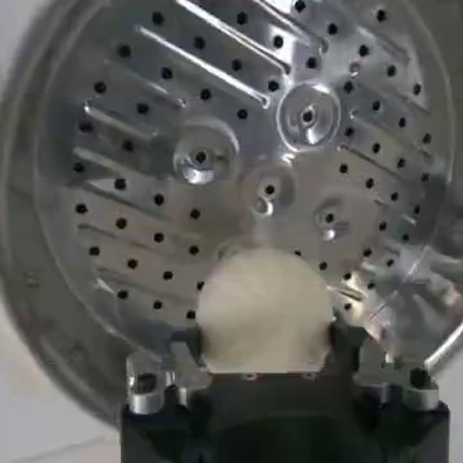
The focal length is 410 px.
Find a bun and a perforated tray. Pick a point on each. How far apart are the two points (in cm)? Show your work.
Bun: at (263, 311), depth ≈ 21.4 cm
Perforated tray: at (272, 189), depth ≈ 26.9 cm
Offset across the image ≈ 7.0 cm
Depth offset = 26.9 − 21.4 = 5.5 cm
Straight-line distance = √(offset across the image² + depth offset²) = √(7.0² + 5.5²) = 8.9 cm
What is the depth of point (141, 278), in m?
0.270
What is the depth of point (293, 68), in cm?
24.5
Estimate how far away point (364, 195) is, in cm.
28.9
